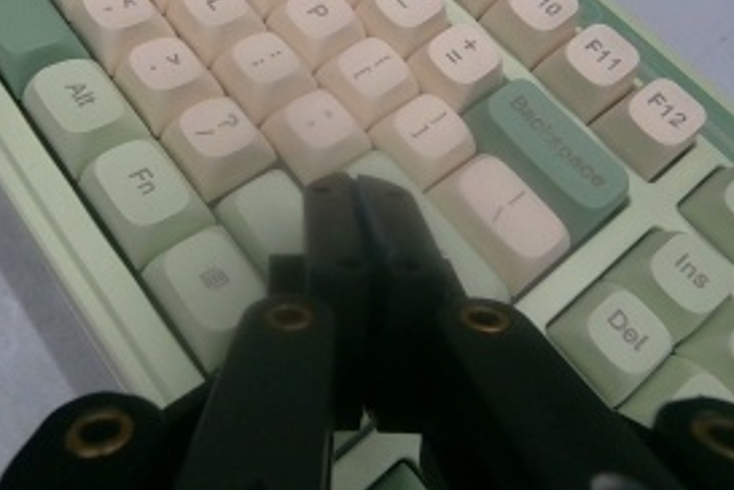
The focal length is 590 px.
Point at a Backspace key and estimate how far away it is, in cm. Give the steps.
Location: (547, 152)
Edge pixels: (494, 92), (607, 218)
Size in pixels = √((607 − 494)² + (218 − 92)²) = 169 px
Real size ≈ 3.5 cm
Distance = focal length × real size ÷ size in pixels = 590 × 3.5 ÷ 169 = 12.2 cm
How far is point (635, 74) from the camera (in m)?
0.134
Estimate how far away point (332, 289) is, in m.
0.077
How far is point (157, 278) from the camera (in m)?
0.105
